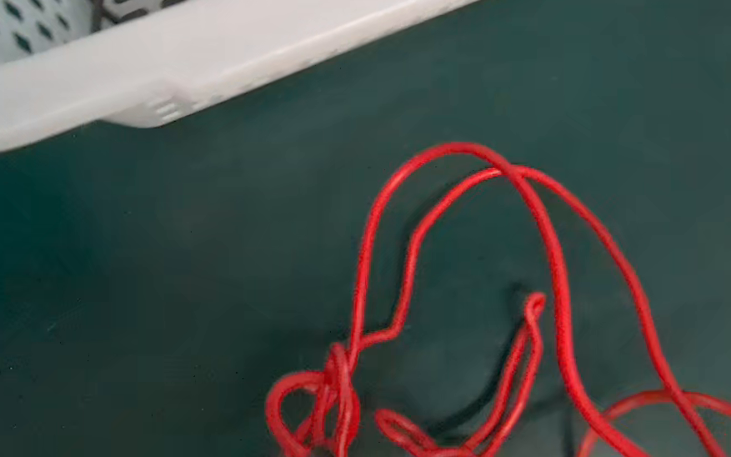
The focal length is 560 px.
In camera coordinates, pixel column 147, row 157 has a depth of 0.188 m.
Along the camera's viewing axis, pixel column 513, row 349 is 0.192 m out.
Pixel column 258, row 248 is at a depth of 0.188 m.
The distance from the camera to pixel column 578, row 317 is 0.198 m.
